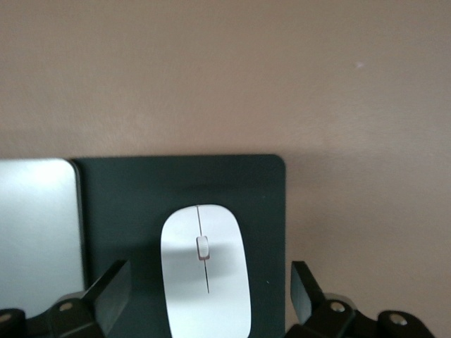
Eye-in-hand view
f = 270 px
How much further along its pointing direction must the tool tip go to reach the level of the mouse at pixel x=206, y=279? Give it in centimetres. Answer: 3.3 cm
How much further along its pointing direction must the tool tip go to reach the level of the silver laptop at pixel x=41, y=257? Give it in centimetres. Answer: 1.8 cm
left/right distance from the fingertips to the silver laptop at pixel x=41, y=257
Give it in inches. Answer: Left: 4.5 in
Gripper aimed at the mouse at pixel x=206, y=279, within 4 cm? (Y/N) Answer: Y
